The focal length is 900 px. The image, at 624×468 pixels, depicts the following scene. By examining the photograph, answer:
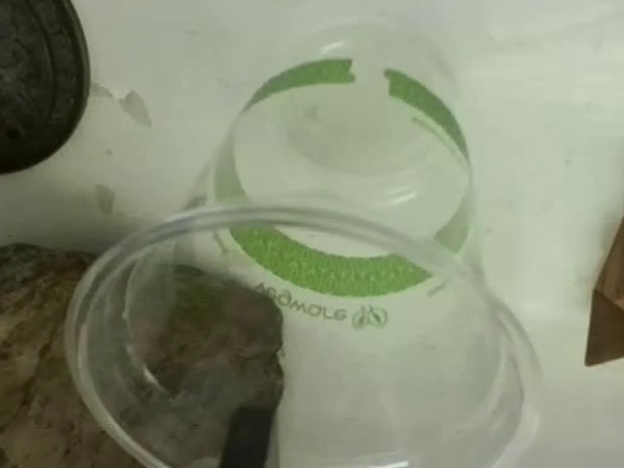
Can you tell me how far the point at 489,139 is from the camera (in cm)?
25.7

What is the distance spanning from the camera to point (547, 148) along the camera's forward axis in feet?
0.842

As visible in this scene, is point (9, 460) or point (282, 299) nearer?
point (9, 460)

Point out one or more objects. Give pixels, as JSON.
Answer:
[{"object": "cup", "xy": [335, 265]}]

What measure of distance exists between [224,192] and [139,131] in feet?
0.134

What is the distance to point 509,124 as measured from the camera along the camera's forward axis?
253 mm

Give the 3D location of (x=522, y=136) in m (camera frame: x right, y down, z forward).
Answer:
(0.060, -0.027, 0.255)

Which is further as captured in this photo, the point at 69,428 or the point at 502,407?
the point at 69,428

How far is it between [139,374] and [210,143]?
0.312 feet

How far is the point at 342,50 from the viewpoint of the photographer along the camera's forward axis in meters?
0.247

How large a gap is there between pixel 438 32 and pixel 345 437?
0.177m

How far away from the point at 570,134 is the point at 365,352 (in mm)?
112

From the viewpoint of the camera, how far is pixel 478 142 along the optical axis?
25.9cm

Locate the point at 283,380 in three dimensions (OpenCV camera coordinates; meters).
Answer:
(-0.011, 0.055, 0.336)

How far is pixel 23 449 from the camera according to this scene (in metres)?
0.283

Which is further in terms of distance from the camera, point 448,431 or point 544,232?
point 544,232

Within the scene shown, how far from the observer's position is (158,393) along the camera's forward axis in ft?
0.675

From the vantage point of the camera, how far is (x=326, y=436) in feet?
1.162
